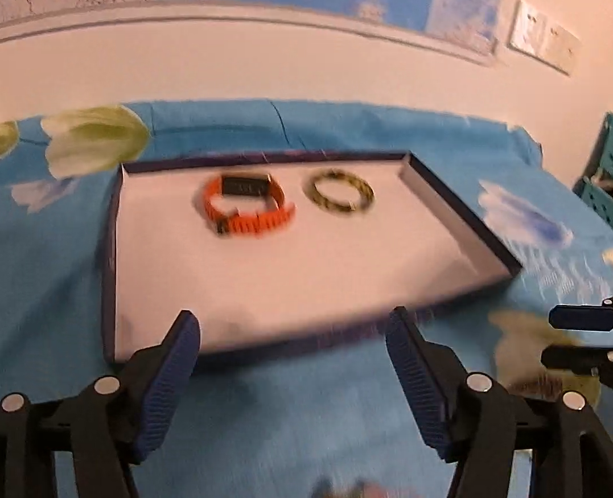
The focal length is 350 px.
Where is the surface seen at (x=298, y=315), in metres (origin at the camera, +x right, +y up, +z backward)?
(-0.005, -0.042, -0.222)

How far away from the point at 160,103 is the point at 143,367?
329 mm

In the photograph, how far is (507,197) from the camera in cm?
40.4

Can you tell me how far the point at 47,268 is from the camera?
19.9cm

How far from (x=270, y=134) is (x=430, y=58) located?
252mm

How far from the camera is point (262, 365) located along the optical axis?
0.626 ft

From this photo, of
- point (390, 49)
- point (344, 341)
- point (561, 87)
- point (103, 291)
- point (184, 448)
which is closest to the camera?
point (184, 448)

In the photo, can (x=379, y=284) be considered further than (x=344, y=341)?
Yes

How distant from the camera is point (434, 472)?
0.509 feet

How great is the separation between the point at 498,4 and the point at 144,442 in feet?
1.992

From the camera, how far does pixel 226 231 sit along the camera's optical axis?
26.0 cm

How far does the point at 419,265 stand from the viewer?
27.8 cm

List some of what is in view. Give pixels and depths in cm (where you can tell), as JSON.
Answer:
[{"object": "orange watch", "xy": [247, 204]}, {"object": "mottled bangle", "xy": [341, 191]}, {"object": "shallow dark-rimmed tray", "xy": [111, 256], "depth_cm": 19.5}]

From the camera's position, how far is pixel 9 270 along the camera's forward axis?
188 mm

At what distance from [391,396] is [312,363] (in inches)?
2.04

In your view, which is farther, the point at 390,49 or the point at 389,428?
the point at 390,49

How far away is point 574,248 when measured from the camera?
346 mm

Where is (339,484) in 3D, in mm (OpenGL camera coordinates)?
(18, -119, -147)
